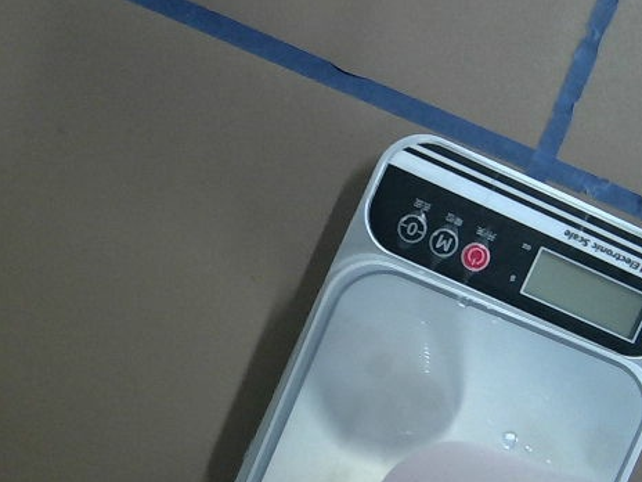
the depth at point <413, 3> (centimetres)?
approximately 28.2 cm

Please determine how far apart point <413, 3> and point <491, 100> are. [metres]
approximately 0.054 m

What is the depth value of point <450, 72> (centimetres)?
approximately 28.4 cm

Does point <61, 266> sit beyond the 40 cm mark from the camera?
nope

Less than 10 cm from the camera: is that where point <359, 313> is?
nope

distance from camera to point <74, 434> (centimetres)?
approximately 28.3 cm

